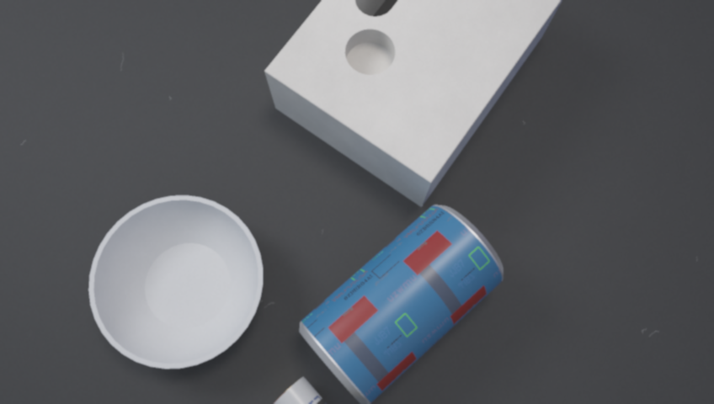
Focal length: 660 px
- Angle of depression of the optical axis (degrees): 76 degrees
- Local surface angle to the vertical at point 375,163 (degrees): 0 degrees
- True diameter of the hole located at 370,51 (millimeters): 33 mm
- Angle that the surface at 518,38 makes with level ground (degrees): 0 degrees
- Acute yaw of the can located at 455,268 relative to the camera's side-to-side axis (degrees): 42 degrees
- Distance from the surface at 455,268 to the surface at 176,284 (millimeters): 193 mm
